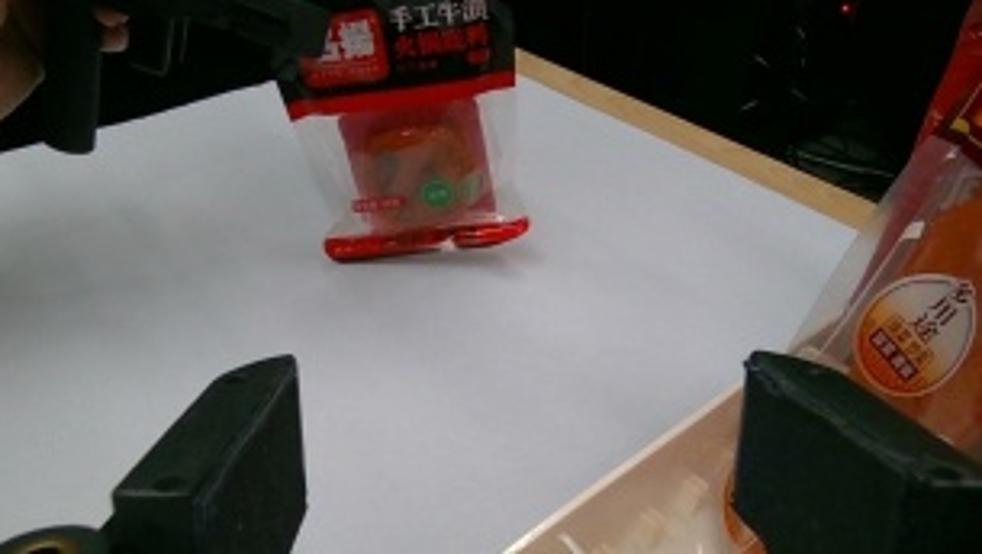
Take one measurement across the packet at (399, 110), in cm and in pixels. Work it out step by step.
Physical span: about 11.2 cm
Edge pixels: (290, 120), (512, 100)
Span in pixels = sqrt((512 - 290)^2 + (120 - 100)^2) = 223 px
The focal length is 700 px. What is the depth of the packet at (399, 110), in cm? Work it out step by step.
Depth = focal length * physical span / span in pixels = 700 * 11.2 / 223 = 35.2 cm
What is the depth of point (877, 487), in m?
0.07
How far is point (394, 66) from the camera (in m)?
0.34
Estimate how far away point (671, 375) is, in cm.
33.9
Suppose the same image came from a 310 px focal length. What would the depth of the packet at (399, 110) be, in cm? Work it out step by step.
Depth = focal length * physical span / span in pixels = 310 * 11.2 / 223 = 15.6 cm
